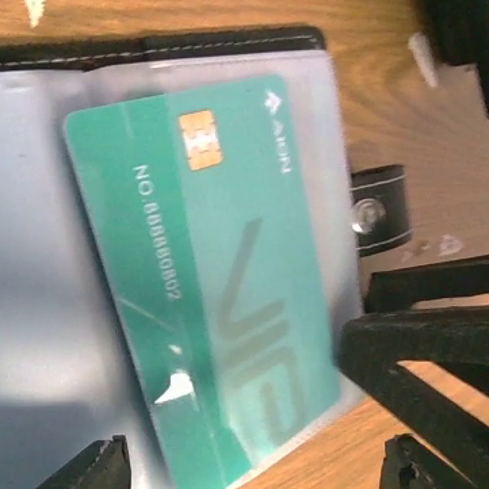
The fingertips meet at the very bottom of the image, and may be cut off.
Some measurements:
Input: What's the image-vertical offset of the teal card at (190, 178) from the gripper's line in the wrist camera, in millimetres?
Output: Move 45 millimeters up.
Input: Left/right offset of the teal card with respect to the end effector, in millimetres?
Output: Roughly 13 millimeters left.
